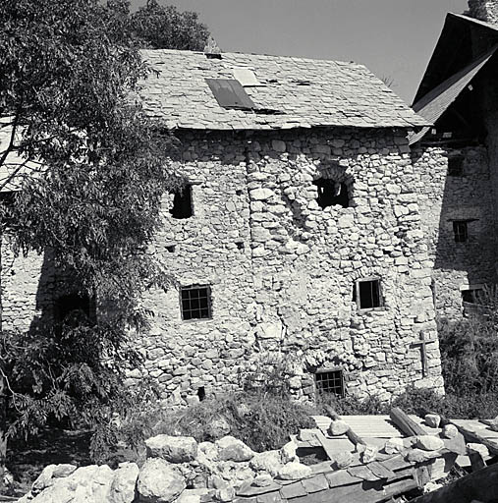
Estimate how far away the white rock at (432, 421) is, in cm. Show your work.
Endpoints: (424, 420), (441, 420)
Real size: about 30.1 cm
Size in the image = 441 - 424 = 17 px
Focal length: about 520 px
Depth = focal length * real size / size in the image = 520 * 30.1 / 17 = 920.7 cm
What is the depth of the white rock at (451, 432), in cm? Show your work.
Endpoints: (442, 431), (458, 431)
Real size: about 26.3 cm
Size in the image = 458 - 442 = 16 px
Depth = focal length * real size / size in the image = 520 * 26.3 / 16 = 854.8 cm
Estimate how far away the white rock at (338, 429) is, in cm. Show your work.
Endpoints: (328, 429), (349, 428)
Real size: about 38.1 cm
Size in the image = sqrt((349 - 328)^2 + (429 - 428)^2) = 21 px
Depth = focal length * real size / size in the image = 520 * 38.1 / 21 = 943.4 cm
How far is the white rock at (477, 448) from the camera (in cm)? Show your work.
Endpoints: (467, 443), (489, 456)
Real size: about 39.9 cm
Size in the image = sqrt((489 - 467)^2 + (456 - 443)^2) = 26 px
Depth = focal length * real size / size in the image = 520 * 39.9 / 26 = 798.0 cm
